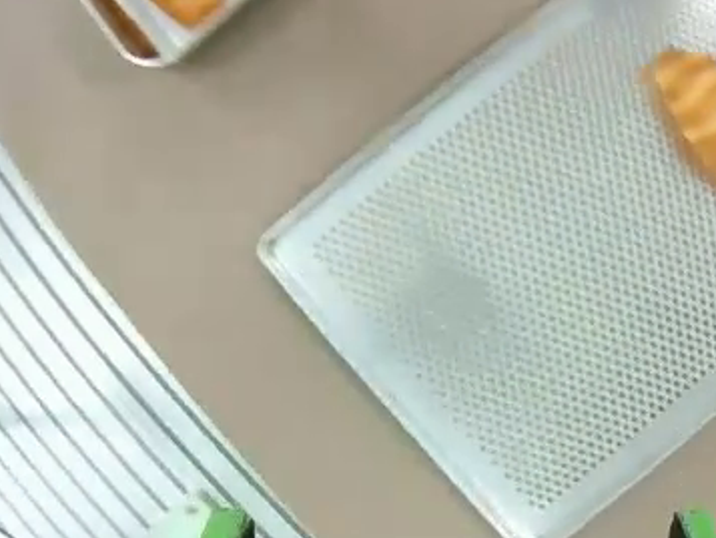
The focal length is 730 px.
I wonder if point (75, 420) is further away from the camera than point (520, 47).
Yep
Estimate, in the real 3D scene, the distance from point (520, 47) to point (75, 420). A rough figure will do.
The 3D distance between point (520, 47) and point (75, 420) comes to 54cm.
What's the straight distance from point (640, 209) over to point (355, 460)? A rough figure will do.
The distance separating point (640, 209) and point (355, 460) is roughly 27cm.
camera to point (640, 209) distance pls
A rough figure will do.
The distance between the camera and point (640, 209) comes out to 48cm.
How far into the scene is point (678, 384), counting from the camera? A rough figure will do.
Point (678, 384) appears at a camera distance of 48cm.
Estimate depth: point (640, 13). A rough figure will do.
From where the picture was taken, point (640, 13) is about 48cm away.
